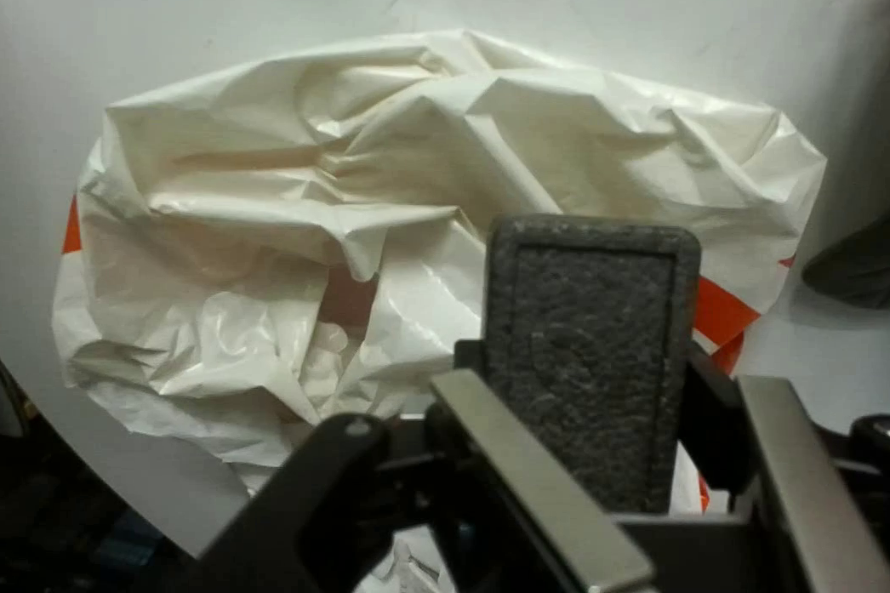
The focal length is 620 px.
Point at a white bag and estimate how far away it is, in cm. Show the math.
Position in the image: (300, 181)
Endpoints: (55, 332), (784, 116)
Size in the image = √((784 - 55)² + (332 - 116)²) = 760 px
True size ≈ 32.3 cm
Depth = focal length · true size / size in the image = 620 · 32.3 / 760 = 26.4 cm
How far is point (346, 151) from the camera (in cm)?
27.9
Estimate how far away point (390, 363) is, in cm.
30.0
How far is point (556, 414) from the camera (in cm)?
15.1
